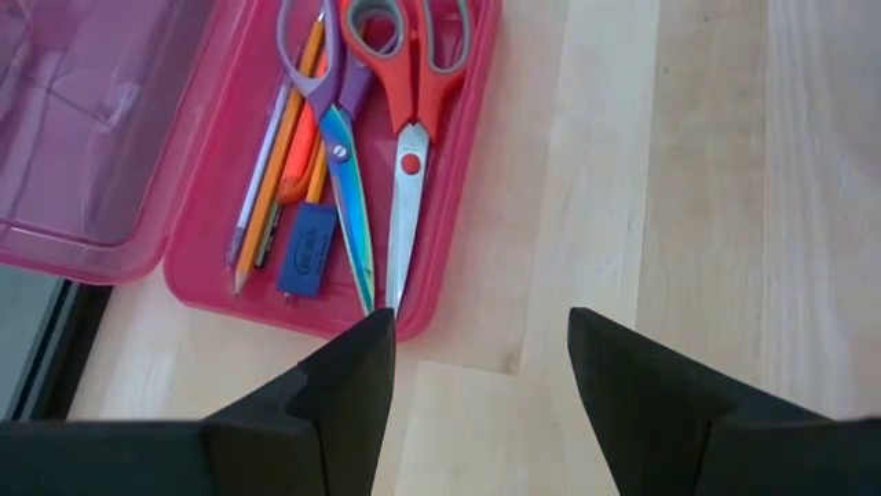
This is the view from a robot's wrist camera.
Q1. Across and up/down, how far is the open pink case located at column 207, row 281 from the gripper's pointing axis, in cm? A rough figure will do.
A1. 13 to the left and 4 down

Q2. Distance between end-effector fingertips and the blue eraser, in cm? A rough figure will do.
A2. 15

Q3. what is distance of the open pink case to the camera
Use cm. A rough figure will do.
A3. 23

